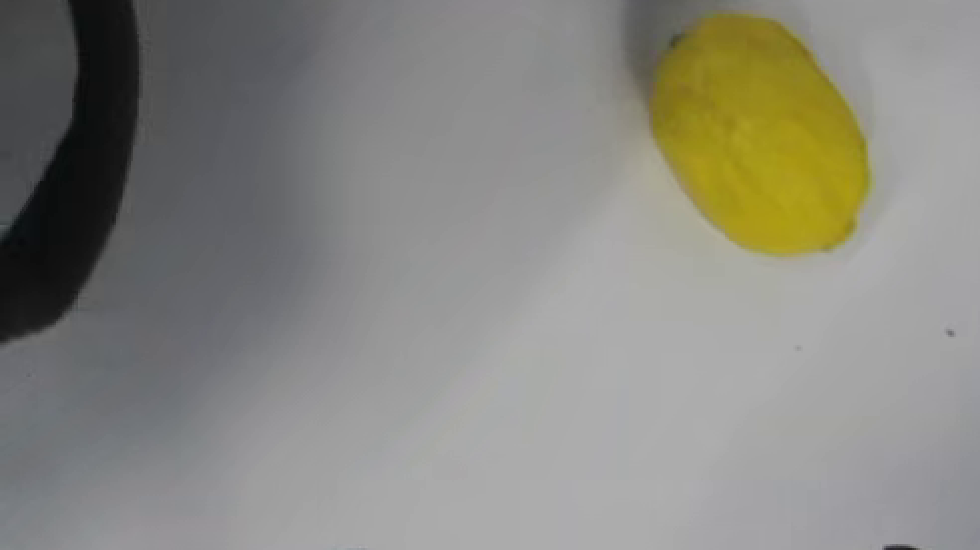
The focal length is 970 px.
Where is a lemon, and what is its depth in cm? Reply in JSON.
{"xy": [761, 134], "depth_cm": 23.8}
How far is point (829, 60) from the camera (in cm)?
28.4
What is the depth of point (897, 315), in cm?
29.9
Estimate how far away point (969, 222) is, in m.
0.301
